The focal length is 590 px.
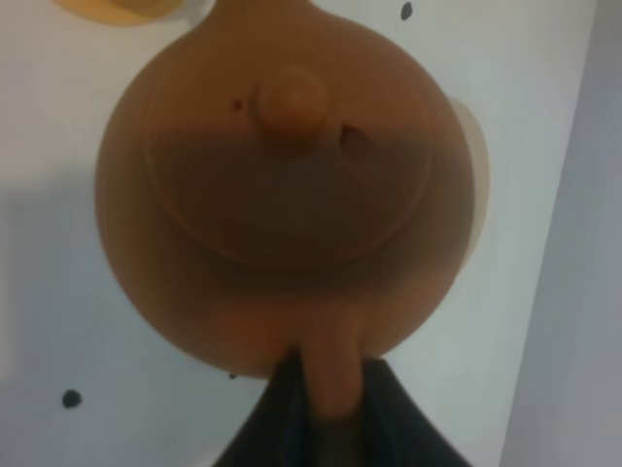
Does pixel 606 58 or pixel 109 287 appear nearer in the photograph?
pixel 109 287

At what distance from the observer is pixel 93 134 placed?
0.199 metres

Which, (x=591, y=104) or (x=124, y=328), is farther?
(x=591, y=104)

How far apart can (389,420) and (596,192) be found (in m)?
0.424

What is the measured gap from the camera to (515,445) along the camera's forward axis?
0.484 meters

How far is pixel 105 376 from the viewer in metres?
0.221

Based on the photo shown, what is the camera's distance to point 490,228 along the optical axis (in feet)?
1.288

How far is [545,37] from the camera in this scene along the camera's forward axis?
0.396 m

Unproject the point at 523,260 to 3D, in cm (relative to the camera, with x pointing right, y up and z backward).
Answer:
(15.2, -1.8, -43.2)

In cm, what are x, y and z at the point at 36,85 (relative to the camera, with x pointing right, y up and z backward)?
(-8.5, 4.6, -18.4)

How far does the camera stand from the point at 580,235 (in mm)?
459

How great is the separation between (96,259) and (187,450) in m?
0.097

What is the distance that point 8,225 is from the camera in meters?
0.187

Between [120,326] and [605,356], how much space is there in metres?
0.368

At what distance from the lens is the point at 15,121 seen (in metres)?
0.181

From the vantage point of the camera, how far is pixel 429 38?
311 millimetres

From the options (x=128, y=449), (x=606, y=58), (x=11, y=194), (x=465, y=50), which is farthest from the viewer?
(x=606, y=58)

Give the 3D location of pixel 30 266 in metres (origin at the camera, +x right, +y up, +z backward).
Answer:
(-0.092, -0.010, -0.194)

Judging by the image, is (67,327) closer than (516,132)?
Yes

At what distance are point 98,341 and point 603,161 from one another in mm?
387

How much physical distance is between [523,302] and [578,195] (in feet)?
0.313

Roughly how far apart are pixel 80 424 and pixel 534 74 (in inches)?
13.35

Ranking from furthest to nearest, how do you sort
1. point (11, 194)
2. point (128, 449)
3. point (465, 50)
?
1. point (465, 50)
2. point (128, 449)
3. point (11, 194)
